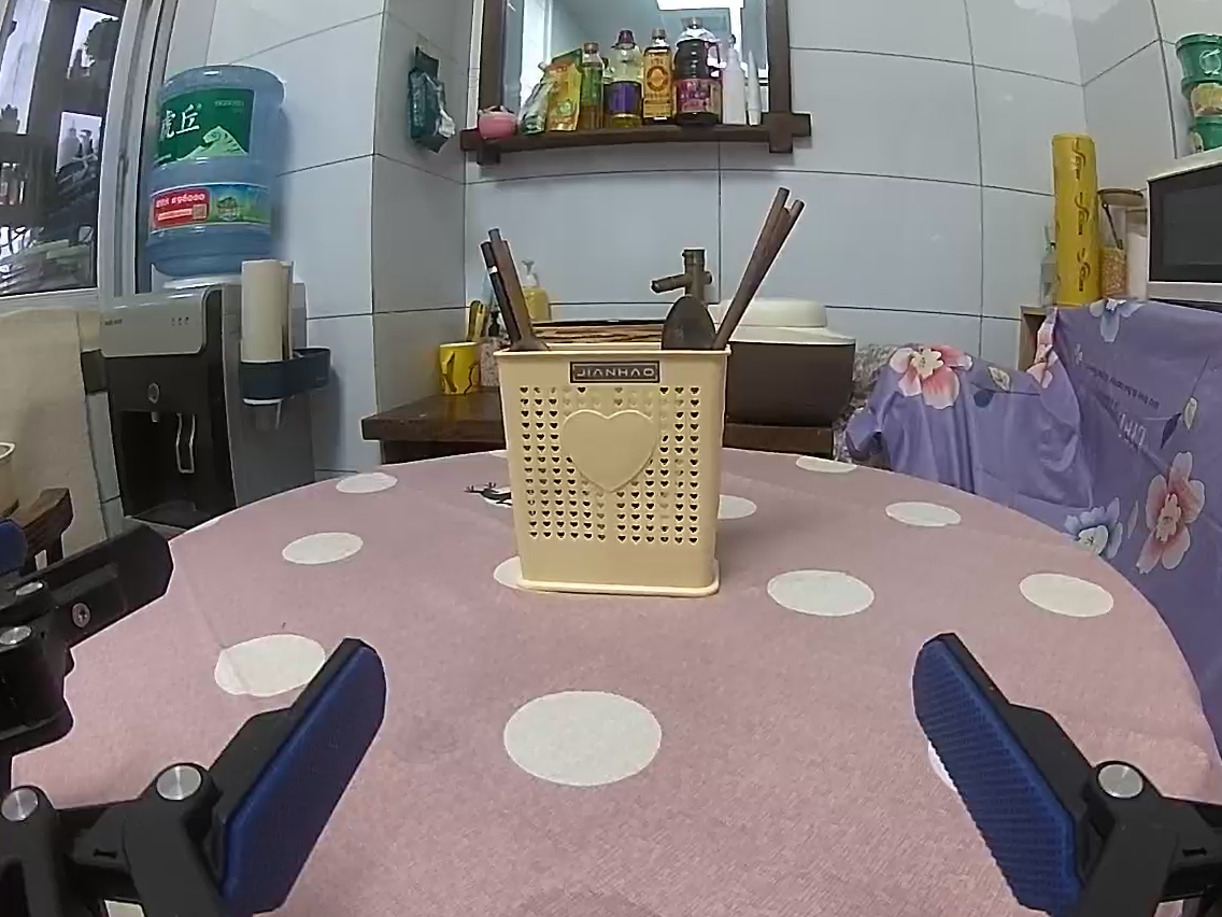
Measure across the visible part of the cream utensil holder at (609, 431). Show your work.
Physical size: about 12.9 cm
Edges: (509, 465), (718, 471)
Apparent size = sqrt((718 - 509)^2 + (471 - 465)^2) = 209 px
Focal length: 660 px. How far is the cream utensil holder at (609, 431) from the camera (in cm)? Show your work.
Distance = focal length * physical size / apparent size = 660 * 12.9 / 209 = 40.7 cm
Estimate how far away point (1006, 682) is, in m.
0.290
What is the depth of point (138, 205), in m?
0.971
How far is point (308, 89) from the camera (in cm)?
102.4
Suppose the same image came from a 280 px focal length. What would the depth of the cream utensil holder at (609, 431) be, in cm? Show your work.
Distance = focal length * physical size / apparent size = 280 * 12.9 / 209 = 17.3 cm
